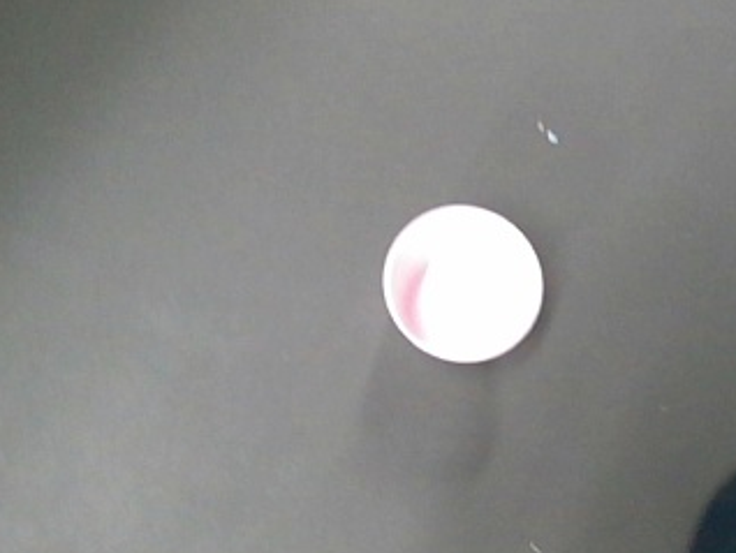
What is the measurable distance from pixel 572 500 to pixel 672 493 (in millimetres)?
60

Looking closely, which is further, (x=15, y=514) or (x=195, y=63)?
(x=195, y=63)

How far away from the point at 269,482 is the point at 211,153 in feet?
0.60

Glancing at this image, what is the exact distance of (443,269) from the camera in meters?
0.44

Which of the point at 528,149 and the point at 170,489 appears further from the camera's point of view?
the point at 528,149

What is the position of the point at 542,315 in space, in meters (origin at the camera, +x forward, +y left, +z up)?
(0.511, -0.101, -0.023)

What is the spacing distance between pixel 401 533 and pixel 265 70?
27.1cm

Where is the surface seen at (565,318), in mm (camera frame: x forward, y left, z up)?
(511, -115, -24)

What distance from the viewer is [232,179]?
1.701 feet

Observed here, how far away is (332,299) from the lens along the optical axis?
509 millimetres

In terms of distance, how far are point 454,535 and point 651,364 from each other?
150mm

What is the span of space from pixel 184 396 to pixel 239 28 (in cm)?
21.0

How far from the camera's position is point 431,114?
528 millimetres

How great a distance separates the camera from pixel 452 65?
0.53 meters

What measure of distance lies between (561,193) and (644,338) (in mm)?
99

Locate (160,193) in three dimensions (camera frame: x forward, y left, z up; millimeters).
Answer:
(516, 111, 45)

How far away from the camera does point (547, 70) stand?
1.754ft

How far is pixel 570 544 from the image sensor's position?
0.49 meters

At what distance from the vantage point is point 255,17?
0.53 metres

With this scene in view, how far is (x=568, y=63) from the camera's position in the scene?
1.758 ft
